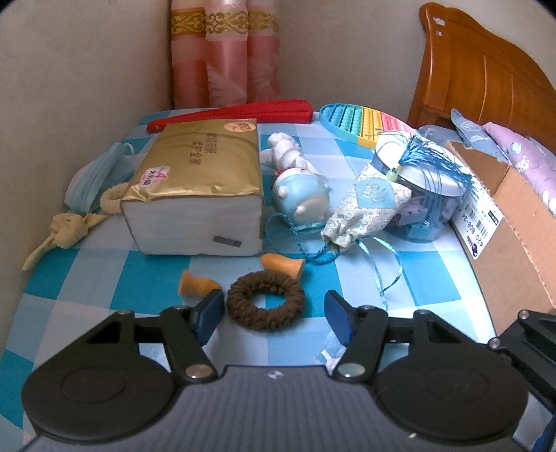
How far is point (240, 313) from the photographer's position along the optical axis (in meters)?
0.152

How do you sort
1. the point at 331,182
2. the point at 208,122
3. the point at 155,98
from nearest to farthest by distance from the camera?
the point at 208,122 < the point at 331,182 < the point at 155,98

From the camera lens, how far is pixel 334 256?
0.202 m

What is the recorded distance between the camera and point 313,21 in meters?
0.804

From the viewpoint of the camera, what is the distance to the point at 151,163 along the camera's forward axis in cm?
17.4

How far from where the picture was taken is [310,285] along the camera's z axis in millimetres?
184

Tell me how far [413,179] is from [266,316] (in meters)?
0.155

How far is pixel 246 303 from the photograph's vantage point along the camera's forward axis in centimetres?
15.6

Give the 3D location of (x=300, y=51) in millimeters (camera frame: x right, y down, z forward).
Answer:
(106, -778, 906)

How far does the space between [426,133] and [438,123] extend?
13.3 cm

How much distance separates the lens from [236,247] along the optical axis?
0.617ft

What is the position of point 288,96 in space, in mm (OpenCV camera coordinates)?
(60, -616, 1053)

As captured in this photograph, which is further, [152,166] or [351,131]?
[351,131]

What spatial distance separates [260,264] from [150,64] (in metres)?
0.481

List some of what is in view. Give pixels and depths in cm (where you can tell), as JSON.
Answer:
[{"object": "bed", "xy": [104, 279], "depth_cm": 17.0}, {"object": "tissue pack", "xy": [195, 180], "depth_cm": 16.0}, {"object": "brown hair tie", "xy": [266, 304]}]

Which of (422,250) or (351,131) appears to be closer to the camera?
(422,250)

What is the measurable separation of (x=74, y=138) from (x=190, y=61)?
1.271 ft

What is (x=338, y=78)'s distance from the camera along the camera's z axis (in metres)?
0.993
